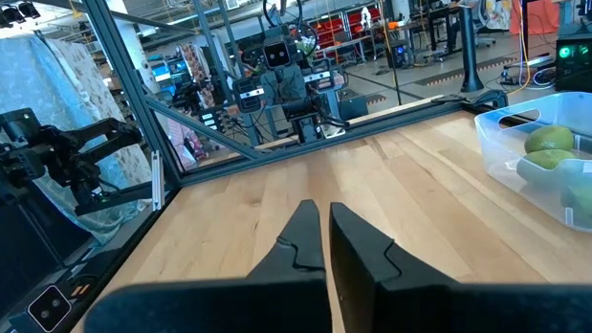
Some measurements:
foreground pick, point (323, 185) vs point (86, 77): Point (323, 185).
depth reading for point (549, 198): 0.3 m.
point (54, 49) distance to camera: 3.0 m.
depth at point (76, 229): 2.7 m.
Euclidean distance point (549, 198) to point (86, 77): 3.9 m.
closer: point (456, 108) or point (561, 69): Point (456, 108).
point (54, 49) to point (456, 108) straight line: 3.6 m.
